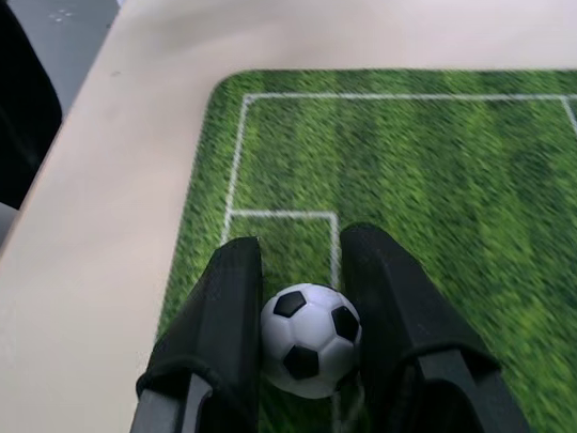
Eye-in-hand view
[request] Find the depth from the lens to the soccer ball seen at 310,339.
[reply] 7.5 centimetres.
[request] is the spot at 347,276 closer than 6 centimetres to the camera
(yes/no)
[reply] No.
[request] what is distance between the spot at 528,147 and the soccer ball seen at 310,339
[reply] 10.1 centimetres.
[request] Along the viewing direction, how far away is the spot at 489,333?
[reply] 10.1 centimetres.
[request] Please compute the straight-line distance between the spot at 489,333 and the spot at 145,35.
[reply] 17.0 centimetres.
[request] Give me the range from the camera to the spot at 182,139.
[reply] 14.3 centimetres.
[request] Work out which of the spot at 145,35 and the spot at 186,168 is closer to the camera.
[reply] The spot at 186,168.
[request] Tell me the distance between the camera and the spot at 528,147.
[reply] 13.2 centimetres.
